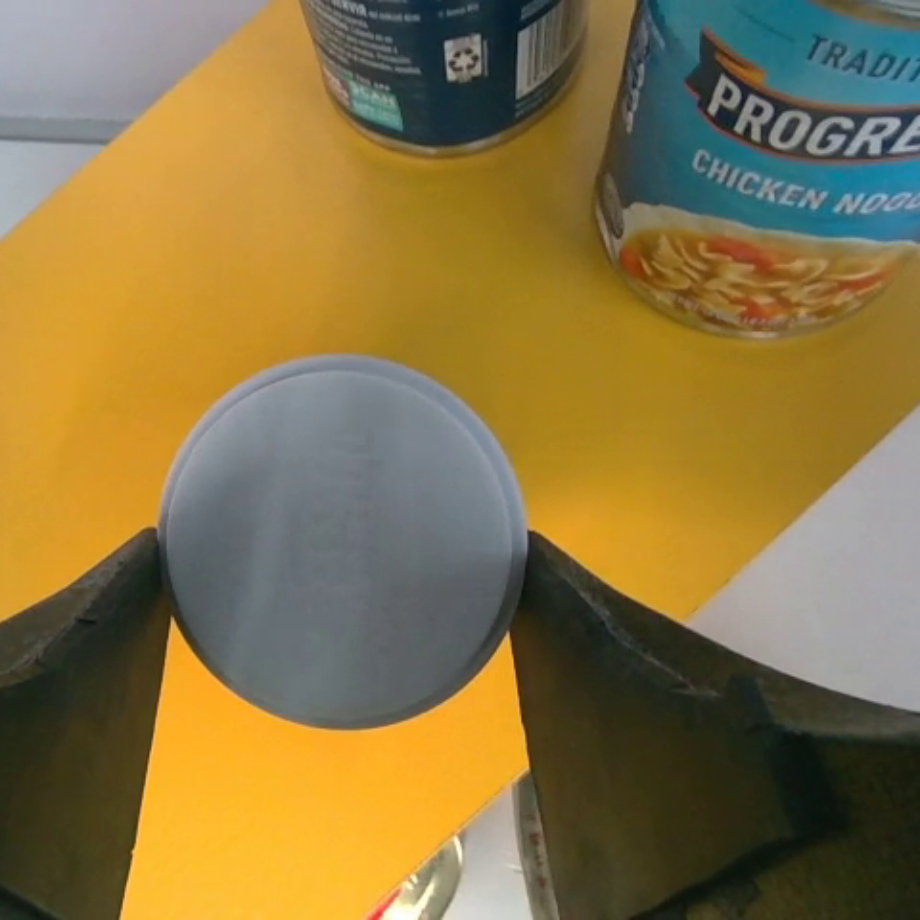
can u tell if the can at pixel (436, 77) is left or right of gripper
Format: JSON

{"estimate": "right"}

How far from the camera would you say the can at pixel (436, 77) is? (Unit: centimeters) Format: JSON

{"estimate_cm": 19.8}

